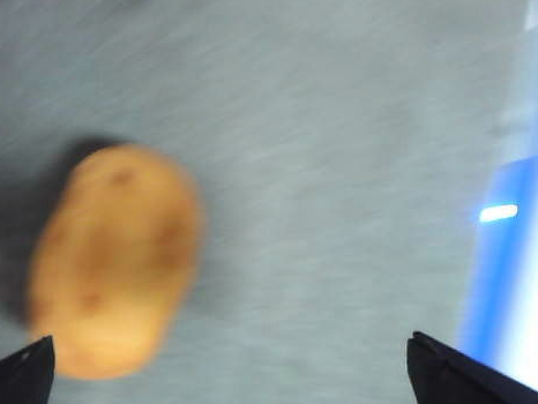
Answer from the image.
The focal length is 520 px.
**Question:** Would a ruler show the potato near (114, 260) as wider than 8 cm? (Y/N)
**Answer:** N

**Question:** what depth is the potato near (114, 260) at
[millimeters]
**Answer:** around 187 mm

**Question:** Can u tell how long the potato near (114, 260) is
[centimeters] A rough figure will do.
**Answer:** around 9 cm

